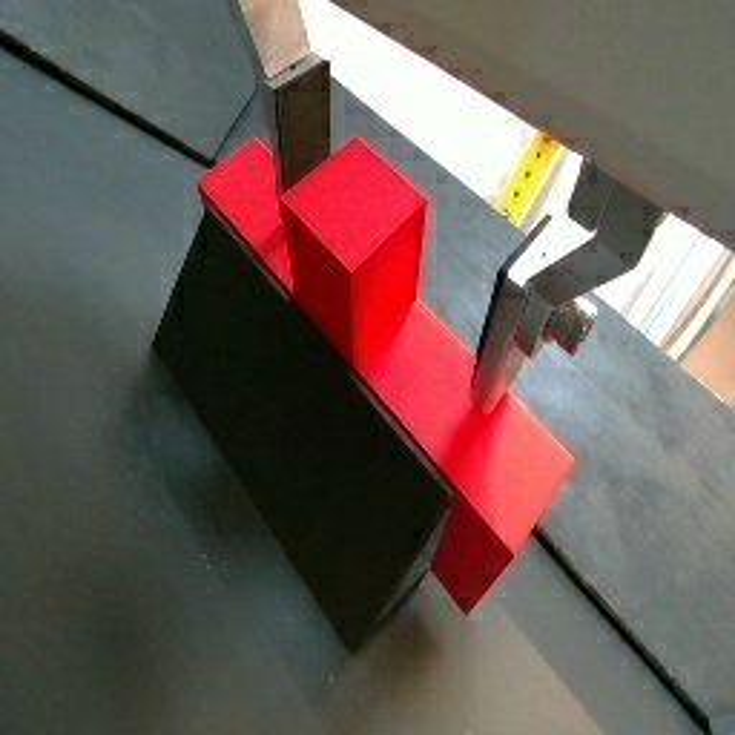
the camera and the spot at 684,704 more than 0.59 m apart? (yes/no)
No.
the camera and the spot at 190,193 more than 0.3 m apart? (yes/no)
Yes.
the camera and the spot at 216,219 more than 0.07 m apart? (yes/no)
Yes.
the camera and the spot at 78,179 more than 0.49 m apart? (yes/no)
No.
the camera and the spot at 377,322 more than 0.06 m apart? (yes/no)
Yes.
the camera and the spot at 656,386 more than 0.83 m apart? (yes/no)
No.
